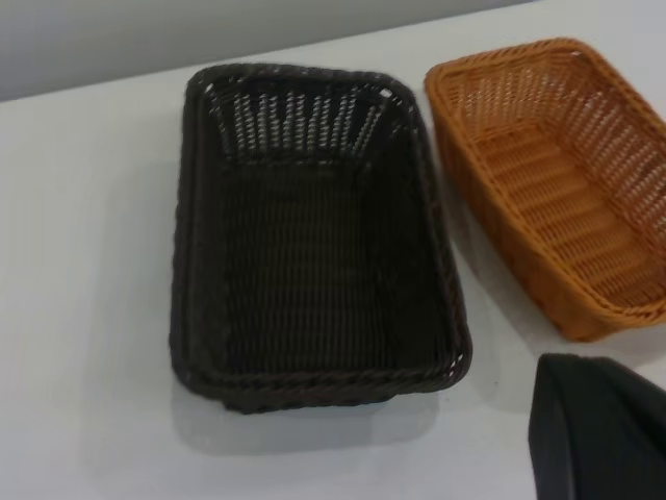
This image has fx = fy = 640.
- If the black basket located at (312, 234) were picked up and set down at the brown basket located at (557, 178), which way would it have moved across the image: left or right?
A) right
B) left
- A) right
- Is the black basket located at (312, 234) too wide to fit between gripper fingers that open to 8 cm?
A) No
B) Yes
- B) Yes
